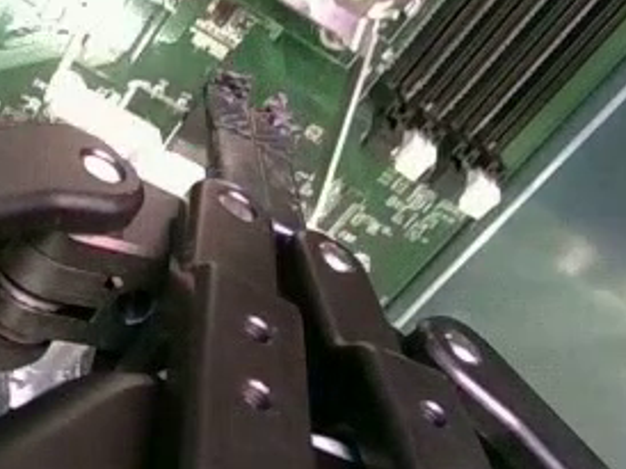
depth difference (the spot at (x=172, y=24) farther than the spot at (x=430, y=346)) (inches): 3.5
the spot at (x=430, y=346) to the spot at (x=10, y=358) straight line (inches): 2.1
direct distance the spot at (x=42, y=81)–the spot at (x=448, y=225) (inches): 4.5
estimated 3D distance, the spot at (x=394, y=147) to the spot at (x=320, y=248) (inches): 3.7
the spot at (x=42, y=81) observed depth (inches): 8.5
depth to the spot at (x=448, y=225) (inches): 10.1
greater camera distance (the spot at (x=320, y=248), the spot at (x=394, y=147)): spot at (x=394, y=147)
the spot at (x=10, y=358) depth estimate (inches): 4.1
